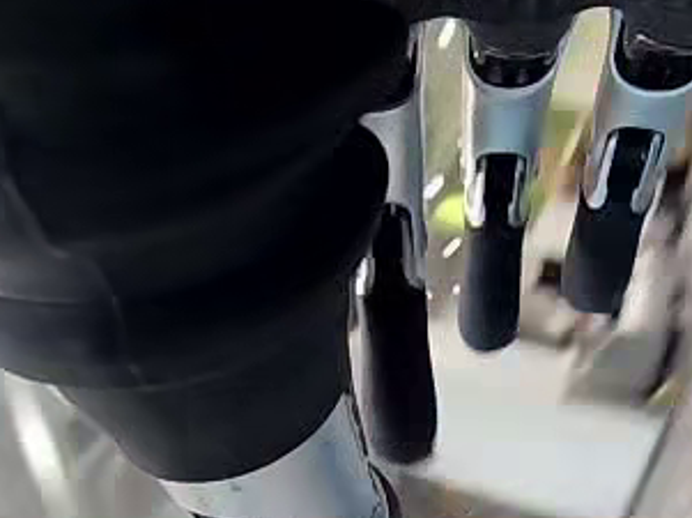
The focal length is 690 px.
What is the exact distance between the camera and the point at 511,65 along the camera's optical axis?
13.4cm

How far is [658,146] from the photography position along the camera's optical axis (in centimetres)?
13.8

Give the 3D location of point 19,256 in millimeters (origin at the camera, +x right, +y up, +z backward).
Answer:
(-25, 0, -55)

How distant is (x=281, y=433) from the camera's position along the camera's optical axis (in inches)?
2.98

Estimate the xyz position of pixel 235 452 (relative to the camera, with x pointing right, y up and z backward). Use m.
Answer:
(-0.012, -0.021, -0.075)

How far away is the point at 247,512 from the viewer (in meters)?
0.08

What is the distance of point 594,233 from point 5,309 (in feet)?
0.45

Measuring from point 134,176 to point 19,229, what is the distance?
10 mm

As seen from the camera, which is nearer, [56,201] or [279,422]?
[56,201]

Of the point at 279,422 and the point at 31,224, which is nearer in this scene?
the point at 31,224

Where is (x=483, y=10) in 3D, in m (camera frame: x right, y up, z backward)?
(0.013, 0.022, -0.066)

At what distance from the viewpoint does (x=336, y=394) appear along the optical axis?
0.260 feet

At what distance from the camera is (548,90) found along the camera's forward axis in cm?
14.8

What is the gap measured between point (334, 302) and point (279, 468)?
0.083 ft

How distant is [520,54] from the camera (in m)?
0.13

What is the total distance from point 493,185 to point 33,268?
0.338 feet

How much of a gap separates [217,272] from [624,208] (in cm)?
11.5

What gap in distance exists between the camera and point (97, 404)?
6.6cm

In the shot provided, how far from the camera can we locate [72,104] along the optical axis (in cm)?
4.7
